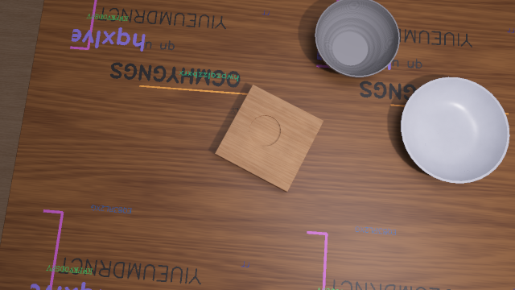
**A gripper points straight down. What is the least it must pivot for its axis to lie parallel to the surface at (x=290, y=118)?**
approximately 90°

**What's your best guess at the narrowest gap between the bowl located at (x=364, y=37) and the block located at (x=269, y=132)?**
approximately 0.068 m

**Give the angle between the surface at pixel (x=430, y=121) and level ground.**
approximately 0°

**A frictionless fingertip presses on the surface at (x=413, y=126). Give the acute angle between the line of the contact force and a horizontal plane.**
approximately 60°

